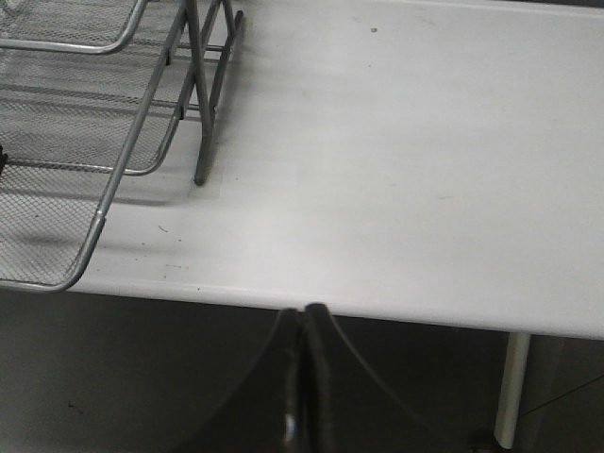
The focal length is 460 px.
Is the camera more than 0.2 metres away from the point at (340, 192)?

Yes

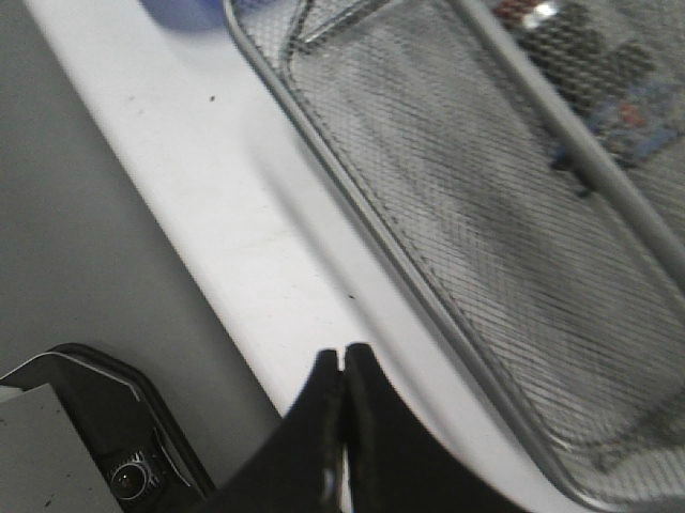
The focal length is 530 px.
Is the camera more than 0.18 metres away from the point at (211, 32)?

Yes

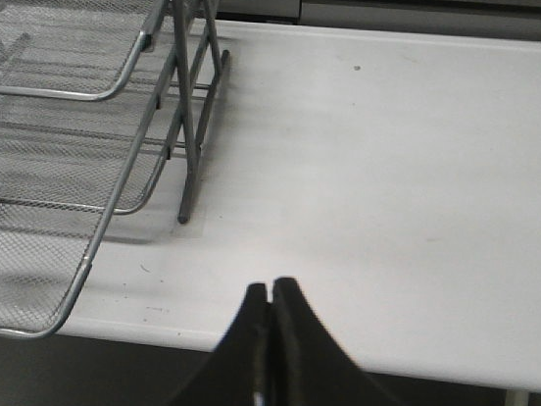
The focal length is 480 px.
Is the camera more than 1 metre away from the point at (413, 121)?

No

